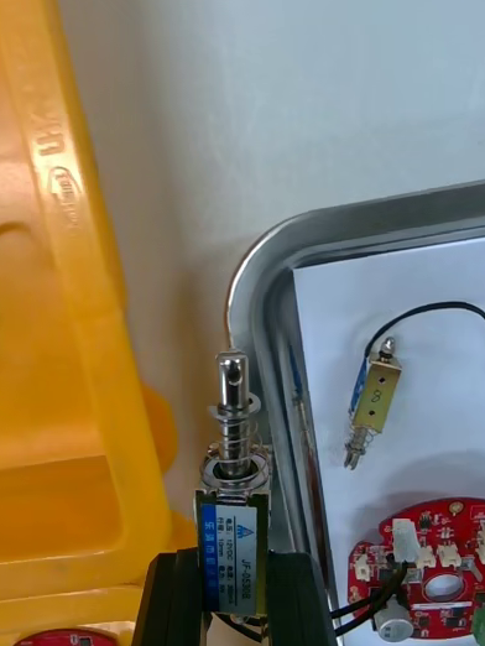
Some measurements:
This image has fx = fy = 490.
Question: How far off is the metal tray at (246, 280) from whoever took this picture in mm?
Answer: approx. 180mm

Question: How far back from the lens is the point at (108, 588) in mm?
Answer: approx. 163mm

Question: Does the point at (443, 631) or the point at (53, 176) sit farther from the camera?
Answer: the point at (443, 631)

Question: Am I right that the point at (479, 110) is closer to the camera than the point at (484, 640), or not? Write 1 for yes and 0 for no.
Answer: 1

